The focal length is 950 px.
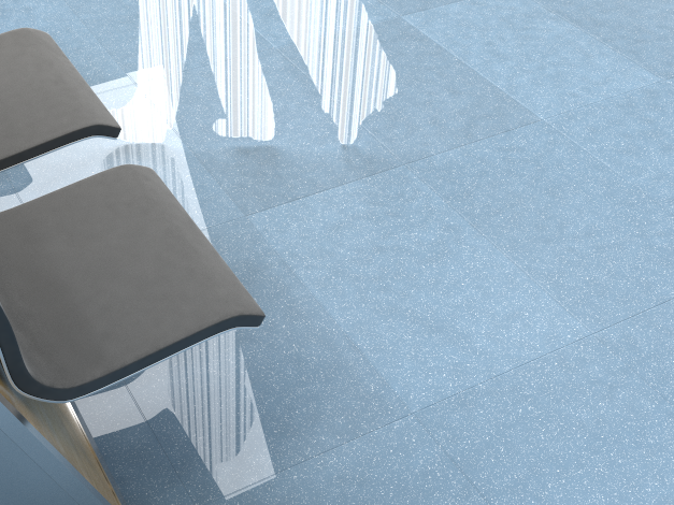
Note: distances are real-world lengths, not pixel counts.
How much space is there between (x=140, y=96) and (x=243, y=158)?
1.08ft

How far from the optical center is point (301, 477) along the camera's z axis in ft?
6.01

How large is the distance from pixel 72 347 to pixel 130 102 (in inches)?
47.0

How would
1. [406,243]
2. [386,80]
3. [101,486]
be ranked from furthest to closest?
1. [386,80]
2. [406,243]
3. [101,486]

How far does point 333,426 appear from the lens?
6.35 ft

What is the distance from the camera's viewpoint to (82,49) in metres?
3.05

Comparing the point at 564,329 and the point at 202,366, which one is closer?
the point at 202,366

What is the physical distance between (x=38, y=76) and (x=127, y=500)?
3.21 feet

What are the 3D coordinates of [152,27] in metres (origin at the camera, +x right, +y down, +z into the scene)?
(-0.48, -0.58, 2.44)

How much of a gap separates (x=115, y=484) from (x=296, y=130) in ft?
4.24

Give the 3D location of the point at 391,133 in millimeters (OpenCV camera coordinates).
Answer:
(156, -341, 2768)

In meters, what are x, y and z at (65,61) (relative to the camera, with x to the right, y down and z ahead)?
(-0.64, -0.45, 2.21)

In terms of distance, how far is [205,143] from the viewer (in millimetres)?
2678

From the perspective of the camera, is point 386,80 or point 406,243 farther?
point 386,80

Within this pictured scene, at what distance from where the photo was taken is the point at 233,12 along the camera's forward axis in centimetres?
243

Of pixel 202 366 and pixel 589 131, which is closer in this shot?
pixel 202 366

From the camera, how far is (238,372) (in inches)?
79.8

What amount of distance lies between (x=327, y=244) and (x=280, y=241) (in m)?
0.12

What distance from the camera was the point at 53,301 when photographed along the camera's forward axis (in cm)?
161

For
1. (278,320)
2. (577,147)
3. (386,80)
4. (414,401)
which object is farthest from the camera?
(577,147)

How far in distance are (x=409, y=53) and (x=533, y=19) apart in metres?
0.52

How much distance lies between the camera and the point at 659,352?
84.9 inches

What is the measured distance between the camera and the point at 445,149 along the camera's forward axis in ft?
8.92
